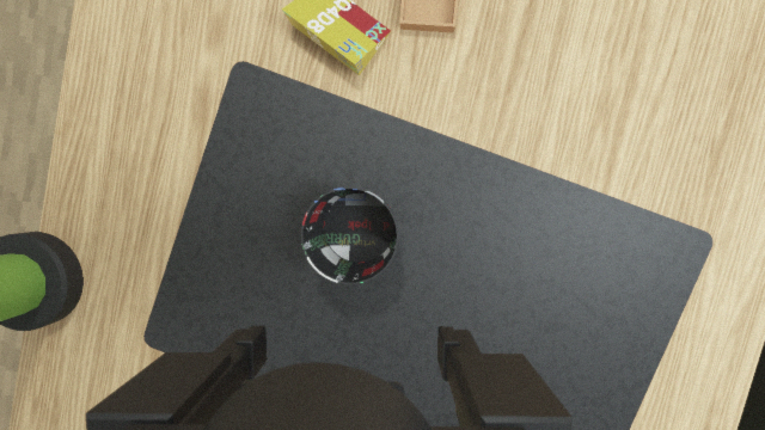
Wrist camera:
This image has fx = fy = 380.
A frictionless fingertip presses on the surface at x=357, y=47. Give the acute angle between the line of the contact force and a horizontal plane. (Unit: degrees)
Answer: 58
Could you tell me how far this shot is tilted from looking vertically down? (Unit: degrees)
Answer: 5
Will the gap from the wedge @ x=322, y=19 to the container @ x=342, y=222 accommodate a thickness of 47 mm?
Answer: yes
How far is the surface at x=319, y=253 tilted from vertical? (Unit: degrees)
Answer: 3
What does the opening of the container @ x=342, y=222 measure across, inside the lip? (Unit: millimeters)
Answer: 69
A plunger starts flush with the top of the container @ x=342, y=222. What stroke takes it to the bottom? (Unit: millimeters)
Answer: 60
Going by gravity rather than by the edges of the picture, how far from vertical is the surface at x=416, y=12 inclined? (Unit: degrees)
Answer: 90
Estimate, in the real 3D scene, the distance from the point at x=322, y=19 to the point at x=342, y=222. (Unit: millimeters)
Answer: 170
